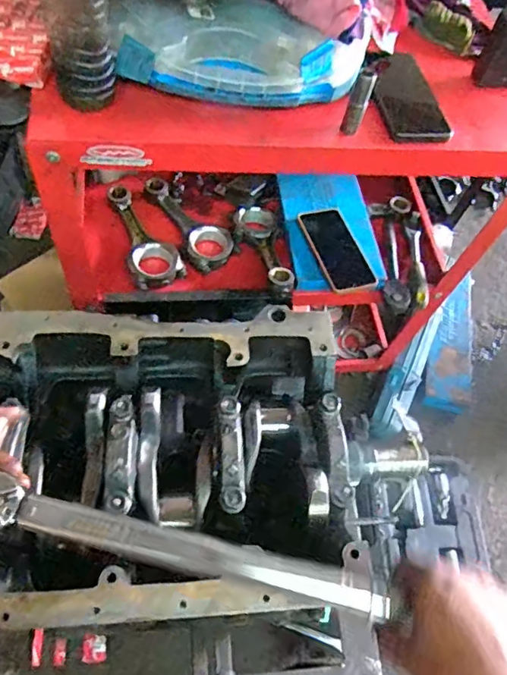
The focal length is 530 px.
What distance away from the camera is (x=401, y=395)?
119.0 centimetres

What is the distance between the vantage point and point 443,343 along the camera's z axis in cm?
130.9

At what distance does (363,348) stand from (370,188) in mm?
374

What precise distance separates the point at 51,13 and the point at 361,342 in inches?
37.07

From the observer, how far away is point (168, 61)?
22.05 inches

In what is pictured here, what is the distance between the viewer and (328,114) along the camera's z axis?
2.092 feet

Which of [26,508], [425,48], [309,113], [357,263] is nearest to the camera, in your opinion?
[26,508]

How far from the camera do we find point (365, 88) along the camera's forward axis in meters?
0.57

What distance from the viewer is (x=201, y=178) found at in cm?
101.0

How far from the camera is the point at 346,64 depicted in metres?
0.61

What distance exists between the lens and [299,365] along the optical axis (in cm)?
59.1

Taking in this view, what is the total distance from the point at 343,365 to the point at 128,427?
2.467 feet

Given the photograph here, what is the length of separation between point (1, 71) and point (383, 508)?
972mm

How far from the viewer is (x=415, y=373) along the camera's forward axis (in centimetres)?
119.1

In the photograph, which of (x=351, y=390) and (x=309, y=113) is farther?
(x=351, y=390)

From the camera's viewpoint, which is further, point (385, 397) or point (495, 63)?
point (385, 397)

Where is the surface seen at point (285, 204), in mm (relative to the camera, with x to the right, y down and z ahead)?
(56, -232, 929)

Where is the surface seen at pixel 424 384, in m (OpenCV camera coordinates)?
(0.400, 0.111, 1.248)

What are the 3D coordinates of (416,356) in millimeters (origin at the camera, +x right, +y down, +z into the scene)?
(369, 42, 1209)

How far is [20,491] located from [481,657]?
33.2cm

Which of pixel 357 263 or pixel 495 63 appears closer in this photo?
pixel 495 63

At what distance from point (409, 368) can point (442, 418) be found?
16.0 cm

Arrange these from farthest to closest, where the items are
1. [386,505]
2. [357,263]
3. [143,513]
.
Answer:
[386,505] > [357,263] > [143,513]
